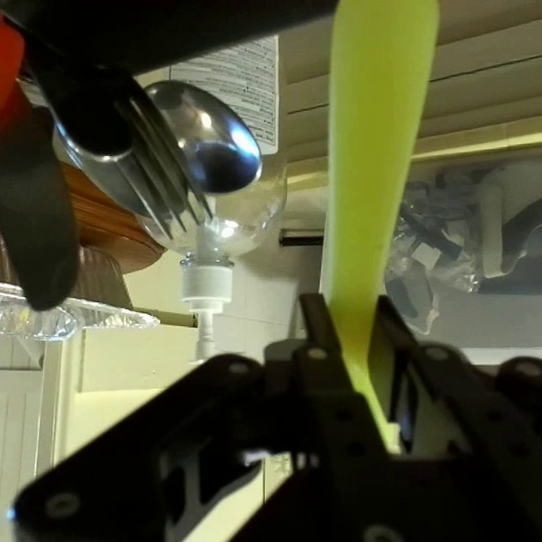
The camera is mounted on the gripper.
<question>Relative to where the dark blade seen at (33, 211) is, is the spoon seen at (217, 139) closer to the lens or farther from it?</question>
<answer>Farther</answer>
<question>Moving the dark blade seen at (33, 211) toward the spoon seen at (217, 139): is that a move to the left or to the right in this view?</question>
<answer>Right</answer>
<question>In the photo, is the dark blade seen at (33, 211) further right or further left than the fork seen at (165, 151)?</question>
<answer>Left</answer>
<question>Does the spoon seen at (217, 139) measure less than 1 centimeter in width?</question>
<answer>No</answer>
